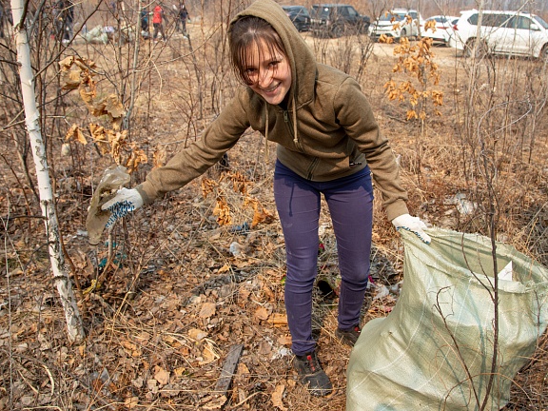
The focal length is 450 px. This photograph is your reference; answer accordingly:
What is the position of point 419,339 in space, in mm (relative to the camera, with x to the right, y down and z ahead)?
(495, 456, 1524)

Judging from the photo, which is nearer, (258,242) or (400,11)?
(258,242)

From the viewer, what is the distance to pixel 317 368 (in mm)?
2053

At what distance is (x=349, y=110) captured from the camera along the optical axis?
1570 millimetres

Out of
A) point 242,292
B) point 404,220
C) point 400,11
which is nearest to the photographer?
point 404,220

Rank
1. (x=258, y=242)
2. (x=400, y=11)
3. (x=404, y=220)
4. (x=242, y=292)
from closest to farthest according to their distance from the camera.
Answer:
(x=404, y=220) → (x=242, y=292) → (x=258, y=242) → (x=400, y=11)

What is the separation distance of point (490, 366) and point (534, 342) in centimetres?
16

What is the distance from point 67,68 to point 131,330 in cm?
132

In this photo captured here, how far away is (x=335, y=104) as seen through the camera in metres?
1.57

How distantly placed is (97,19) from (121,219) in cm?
193

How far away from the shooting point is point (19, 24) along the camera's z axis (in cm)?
156

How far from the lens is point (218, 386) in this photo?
2.05 metres

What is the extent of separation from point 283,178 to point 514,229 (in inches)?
72.5

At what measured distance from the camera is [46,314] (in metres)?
2.31

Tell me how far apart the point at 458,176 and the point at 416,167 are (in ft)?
1.19

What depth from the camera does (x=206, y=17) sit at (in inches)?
172

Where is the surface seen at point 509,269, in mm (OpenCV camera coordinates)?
(818, 223, 1542)

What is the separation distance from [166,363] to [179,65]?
7246mm

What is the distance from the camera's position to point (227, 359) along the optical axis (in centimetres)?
219

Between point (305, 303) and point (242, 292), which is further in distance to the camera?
point (242, 292)

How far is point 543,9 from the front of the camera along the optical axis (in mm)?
5028

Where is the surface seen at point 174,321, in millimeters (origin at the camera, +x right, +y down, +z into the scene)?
(-533, 620, 2424)

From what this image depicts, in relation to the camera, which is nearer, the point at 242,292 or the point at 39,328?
the point at 39,328
